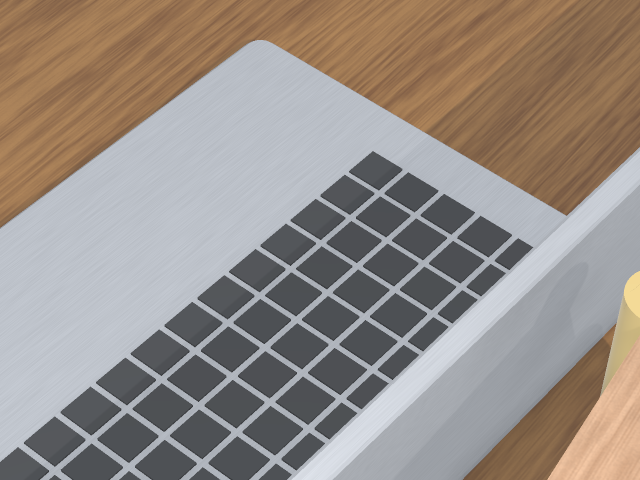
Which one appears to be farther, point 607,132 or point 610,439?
point 607,132

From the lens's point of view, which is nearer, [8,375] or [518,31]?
[8,375]

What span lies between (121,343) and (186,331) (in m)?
0.03

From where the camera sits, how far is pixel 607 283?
26.89 inches

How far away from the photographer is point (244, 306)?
78.2 cm

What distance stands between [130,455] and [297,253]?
0.12 metres

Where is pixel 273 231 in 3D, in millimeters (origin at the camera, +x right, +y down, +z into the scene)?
(-19, -3, 811)

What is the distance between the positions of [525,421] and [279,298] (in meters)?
0.11

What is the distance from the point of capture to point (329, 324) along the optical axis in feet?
2.55

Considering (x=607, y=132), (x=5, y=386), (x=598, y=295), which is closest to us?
(x=598, y=295)

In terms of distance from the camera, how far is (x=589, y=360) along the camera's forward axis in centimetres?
78.6

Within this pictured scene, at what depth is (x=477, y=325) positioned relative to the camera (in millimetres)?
535

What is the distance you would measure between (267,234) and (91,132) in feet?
0.34

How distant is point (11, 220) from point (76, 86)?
0.10 m

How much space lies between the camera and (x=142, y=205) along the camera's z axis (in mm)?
818

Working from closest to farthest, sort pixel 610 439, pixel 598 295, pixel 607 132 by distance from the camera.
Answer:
pixel 610 439 → pixel 598 295 → pixel 607 132

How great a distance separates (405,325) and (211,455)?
0.10 m

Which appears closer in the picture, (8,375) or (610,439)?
(610,439)

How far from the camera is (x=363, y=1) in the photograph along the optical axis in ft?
3.05

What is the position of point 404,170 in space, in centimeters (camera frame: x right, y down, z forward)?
(3.6, -2.9, 83.8)

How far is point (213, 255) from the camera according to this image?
2.626ft

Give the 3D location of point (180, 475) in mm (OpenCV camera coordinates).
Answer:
(-51, 86, 724)

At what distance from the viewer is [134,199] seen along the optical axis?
820mm
